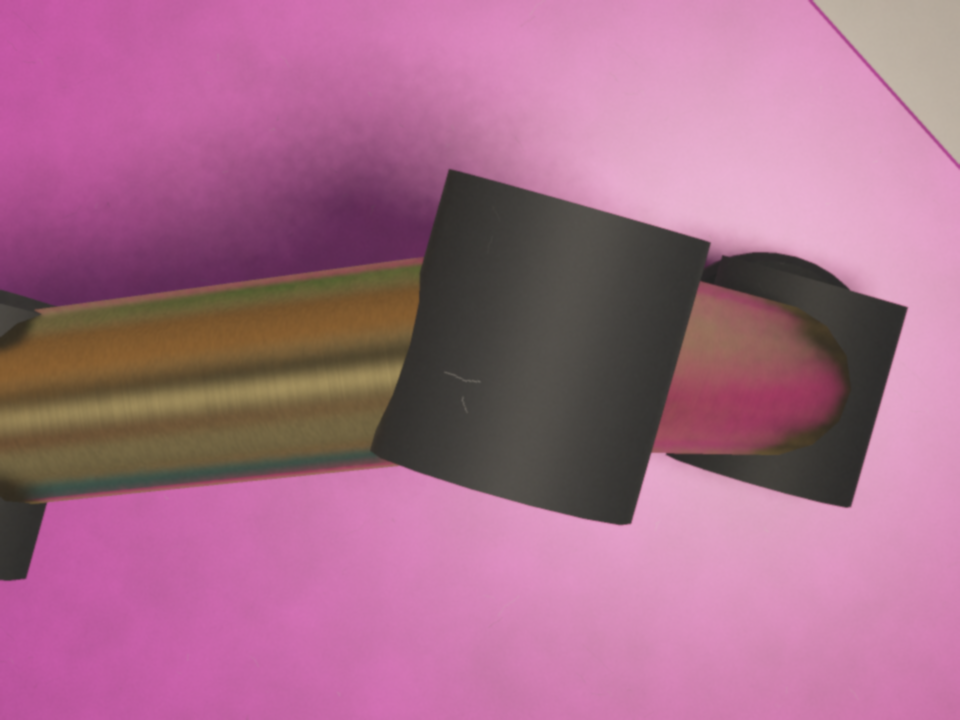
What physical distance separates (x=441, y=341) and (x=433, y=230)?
0.04 metres

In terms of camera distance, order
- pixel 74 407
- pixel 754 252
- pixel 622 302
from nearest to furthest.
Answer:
pixel 622 302
pixel 74 407
pixel 754 252

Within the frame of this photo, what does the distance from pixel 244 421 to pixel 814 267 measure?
61.9cm

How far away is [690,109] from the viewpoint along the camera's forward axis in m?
1.72

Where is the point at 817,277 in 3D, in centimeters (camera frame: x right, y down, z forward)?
(15.7, -3.8, 168.9)

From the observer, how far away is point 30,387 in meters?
1.16

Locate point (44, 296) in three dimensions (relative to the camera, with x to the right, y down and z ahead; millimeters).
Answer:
(-208, -30, 1729)

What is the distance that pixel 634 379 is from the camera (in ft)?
3.51

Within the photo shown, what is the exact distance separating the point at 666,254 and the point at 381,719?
704mm

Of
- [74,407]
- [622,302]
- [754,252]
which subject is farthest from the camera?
[754,252]

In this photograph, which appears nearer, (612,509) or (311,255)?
(612,509)

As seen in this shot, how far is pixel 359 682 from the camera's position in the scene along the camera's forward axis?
1.73 m

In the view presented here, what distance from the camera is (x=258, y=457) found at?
1.13 metres

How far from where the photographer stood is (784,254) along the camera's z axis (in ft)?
5.55

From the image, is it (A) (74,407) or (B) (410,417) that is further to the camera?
(A) (74,407)

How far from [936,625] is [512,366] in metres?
0.71

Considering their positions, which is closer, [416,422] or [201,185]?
[416,422]

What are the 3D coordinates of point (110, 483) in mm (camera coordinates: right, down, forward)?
(-118, 40, 1161)

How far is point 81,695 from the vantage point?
1736mm

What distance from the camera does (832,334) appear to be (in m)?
1.51

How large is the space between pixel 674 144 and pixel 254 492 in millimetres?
260

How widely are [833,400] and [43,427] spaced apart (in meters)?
0.43

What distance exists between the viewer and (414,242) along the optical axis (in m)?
1.73
